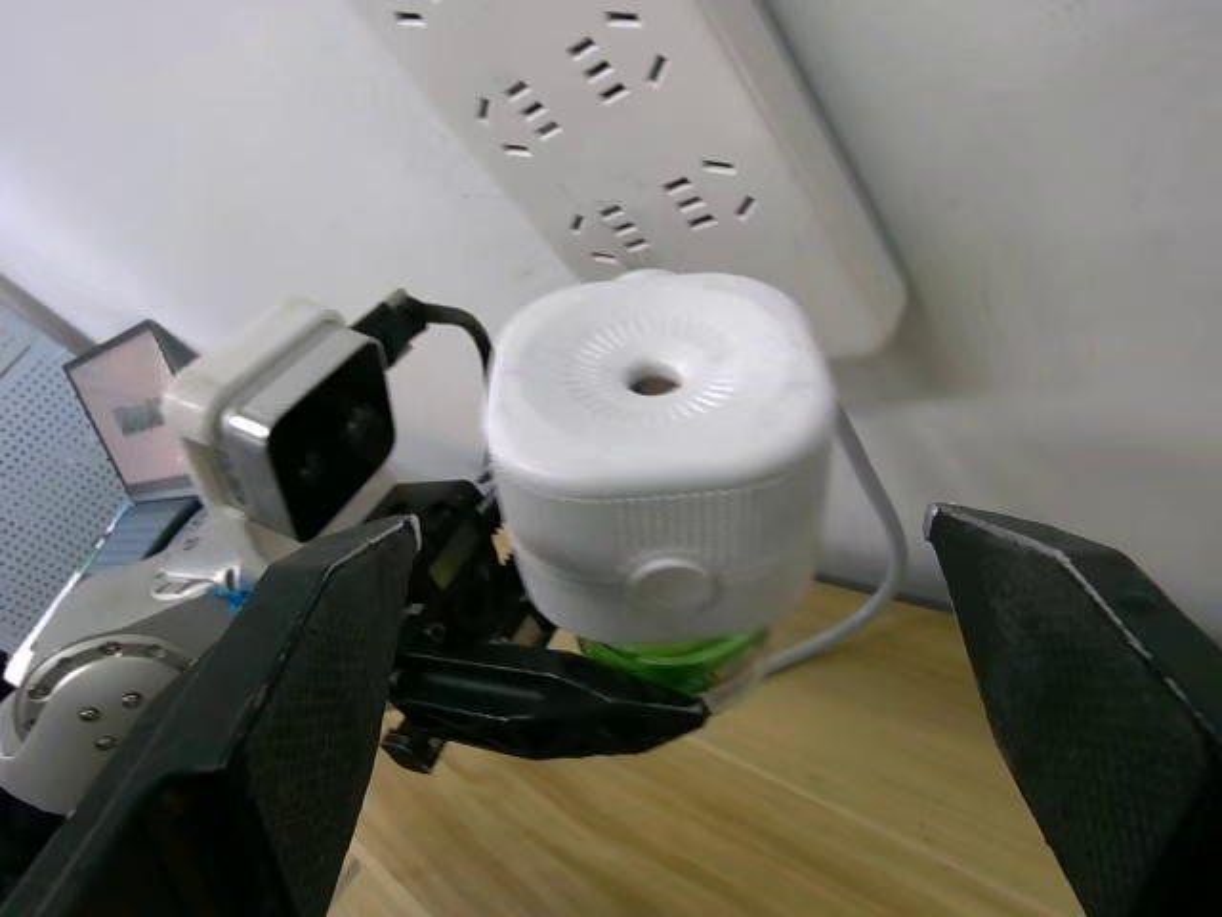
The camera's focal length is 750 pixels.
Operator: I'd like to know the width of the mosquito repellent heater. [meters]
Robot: 0.050
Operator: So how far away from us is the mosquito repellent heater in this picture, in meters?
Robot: 0.103
